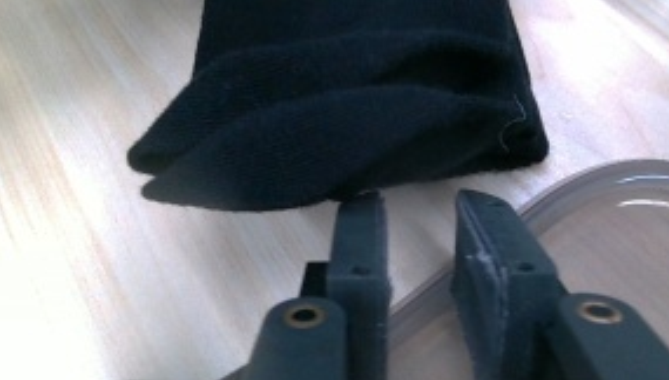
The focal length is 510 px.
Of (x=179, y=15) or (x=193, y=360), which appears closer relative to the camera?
(x=193, y=360)

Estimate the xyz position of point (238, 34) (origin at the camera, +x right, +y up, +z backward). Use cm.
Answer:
(-2.6, 4.2, -14.1)

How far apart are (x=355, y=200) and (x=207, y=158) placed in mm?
28

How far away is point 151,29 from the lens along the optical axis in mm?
188

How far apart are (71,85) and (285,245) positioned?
0.10 metres

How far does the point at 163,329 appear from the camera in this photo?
137 millimetres

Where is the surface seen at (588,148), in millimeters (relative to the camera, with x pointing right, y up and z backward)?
(67, 11, -130)

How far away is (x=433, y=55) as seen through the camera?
0.391 feet

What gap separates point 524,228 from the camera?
83mm

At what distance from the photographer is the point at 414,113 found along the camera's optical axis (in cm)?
10.0

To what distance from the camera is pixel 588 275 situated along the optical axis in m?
0.12

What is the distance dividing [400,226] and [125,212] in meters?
0.08

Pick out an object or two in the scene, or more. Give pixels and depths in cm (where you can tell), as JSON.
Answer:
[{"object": "sock", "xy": [348, 134]}, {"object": "tray", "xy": [639, 188], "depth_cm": 12.2}]

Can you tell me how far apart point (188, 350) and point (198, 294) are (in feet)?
0.05

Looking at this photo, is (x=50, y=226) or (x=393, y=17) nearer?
(x=393, y=17)

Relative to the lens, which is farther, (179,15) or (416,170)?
(179,15)

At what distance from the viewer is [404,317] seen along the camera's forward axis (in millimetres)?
124

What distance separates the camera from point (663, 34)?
0.456 ft
